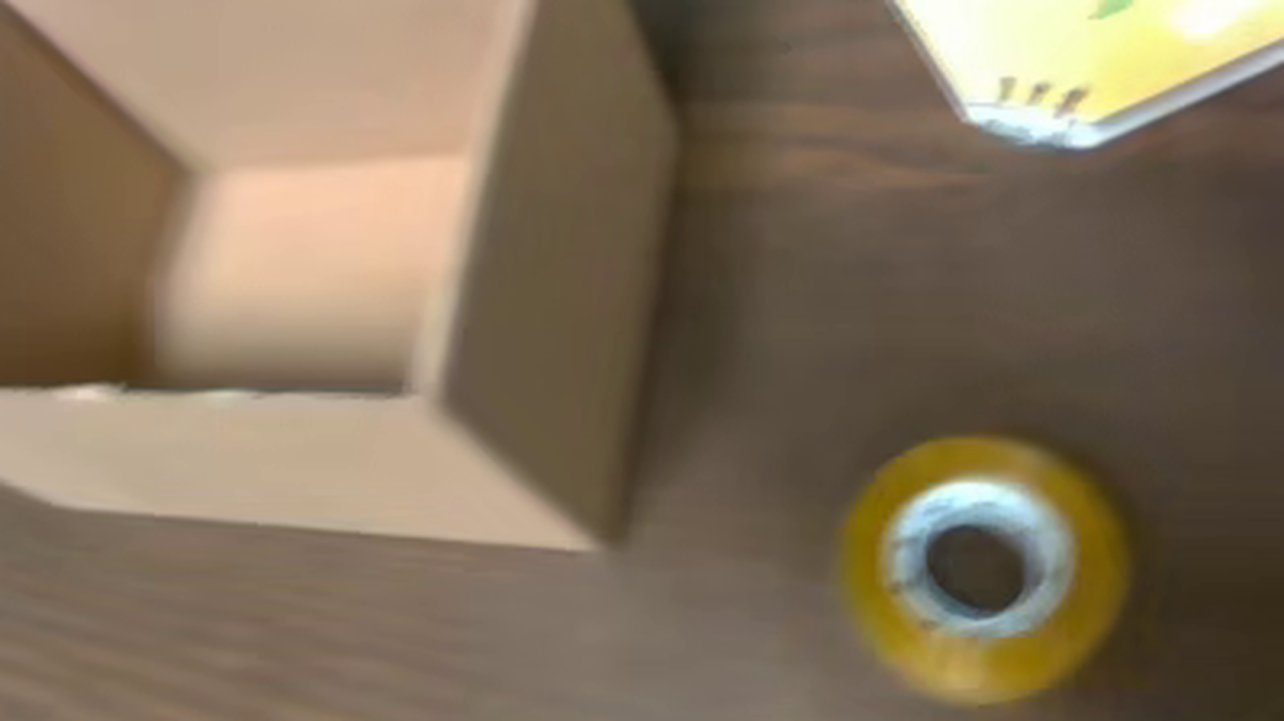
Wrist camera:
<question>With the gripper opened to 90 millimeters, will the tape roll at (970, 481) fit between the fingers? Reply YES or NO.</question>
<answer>YES</answer>
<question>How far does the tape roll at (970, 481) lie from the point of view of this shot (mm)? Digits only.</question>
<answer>226</answer>
